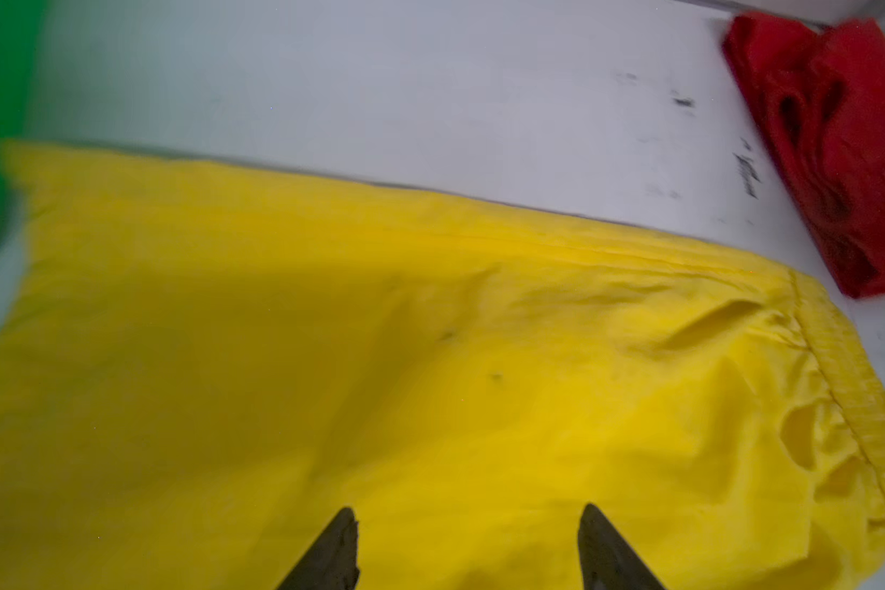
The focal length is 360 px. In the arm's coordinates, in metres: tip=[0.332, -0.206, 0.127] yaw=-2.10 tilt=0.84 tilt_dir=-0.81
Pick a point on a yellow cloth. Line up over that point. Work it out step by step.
Yellow cloth: pixel (273, 347)
Going straight down, the gripper lands at: (403, 485)
Gap right in the picture ≈ -0.073 m
Gap up in the picture ≈ 0.067 m
Picture right, in the arm's axes = (cos(yaw), sin(yaw)) = (cos(-2.10), sin(-2.10)) = (-0.505, -0.863)
Picture up, in the arm's axes = (-sin(yaw), cos(yaw)) = (0.863, -0.505)
Move = gap right × picture right + gap up × picture up = -0.073 × (-0.505, -0.863) + 0.067 × (0.863, -0.505) = (0.095, 0.029) m
Target = tip + move = (0.332, -0.206) + (0.095, 0.029) = (0.427, -0.177) m
Length of the move = √(0.095² + 0.029²) = 0.099 m
Lined up before the move (within 0.02 m)? 0.099 ≥ 0.02, so no
